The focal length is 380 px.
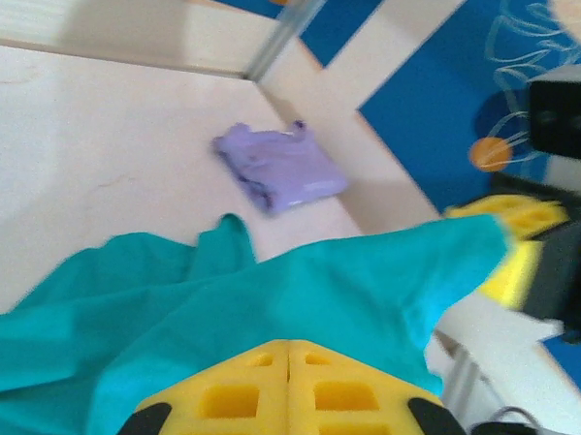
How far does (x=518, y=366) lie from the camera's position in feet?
2.299

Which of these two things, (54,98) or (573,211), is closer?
(573,211)

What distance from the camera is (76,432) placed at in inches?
10.84

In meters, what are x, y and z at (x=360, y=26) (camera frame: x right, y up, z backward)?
(0.134, 0.368, -0.735)

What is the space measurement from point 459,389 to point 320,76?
0.654 meters

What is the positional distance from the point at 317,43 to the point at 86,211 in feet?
1.931

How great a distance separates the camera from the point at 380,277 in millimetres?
171

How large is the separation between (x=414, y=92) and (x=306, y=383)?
0.721 meters

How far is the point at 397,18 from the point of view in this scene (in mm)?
695

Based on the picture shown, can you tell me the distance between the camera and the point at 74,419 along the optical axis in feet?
0.912

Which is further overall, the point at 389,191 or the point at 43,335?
the point at 389,191

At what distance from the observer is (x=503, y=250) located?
0.170 m

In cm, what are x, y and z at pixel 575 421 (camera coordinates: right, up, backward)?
(49.5, -35.6, -66.6)

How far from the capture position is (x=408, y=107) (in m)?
0.715

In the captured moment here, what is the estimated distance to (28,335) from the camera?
0.290m

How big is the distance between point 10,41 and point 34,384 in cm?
45.7

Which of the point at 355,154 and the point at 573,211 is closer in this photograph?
the point at 573,211

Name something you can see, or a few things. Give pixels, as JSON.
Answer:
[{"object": "teal fabric", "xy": [263, 295]}]
